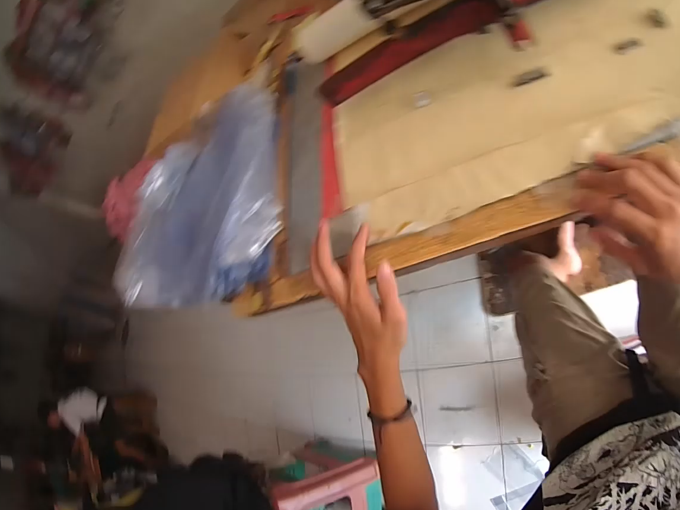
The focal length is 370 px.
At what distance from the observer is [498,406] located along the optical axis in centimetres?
109.8

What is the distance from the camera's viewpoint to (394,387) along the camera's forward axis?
1.298 feet

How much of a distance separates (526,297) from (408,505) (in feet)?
1.34

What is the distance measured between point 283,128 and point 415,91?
26.8 centimetres

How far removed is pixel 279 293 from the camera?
0.50m

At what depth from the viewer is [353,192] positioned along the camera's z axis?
0.44 metres

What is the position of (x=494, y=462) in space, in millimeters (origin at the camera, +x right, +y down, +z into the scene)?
(508, 760, 1065)

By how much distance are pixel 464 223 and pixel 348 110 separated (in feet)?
0.81

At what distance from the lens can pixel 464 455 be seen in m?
1.15

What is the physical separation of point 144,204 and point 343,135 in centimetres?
48.5

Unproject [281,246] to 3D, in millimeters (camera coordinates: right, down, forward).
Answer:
(-85, -11, 524)

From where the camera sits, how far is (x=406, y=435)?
395 mm

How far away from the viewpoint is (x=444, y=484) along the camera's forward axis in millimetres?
1171

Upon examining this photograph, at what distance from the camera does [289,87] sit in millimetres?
599

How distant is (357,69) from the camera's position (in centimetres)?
40.0

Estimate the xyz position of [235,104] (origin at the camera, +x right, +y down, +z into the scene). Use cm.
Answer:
(-17.5, -23.2, 52.9)

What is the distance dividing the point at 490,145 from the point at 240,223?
33.6cm

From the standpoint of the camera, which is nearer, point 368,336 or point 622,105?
point 622,105

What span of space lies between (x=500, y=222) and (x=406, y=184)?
0.12 m
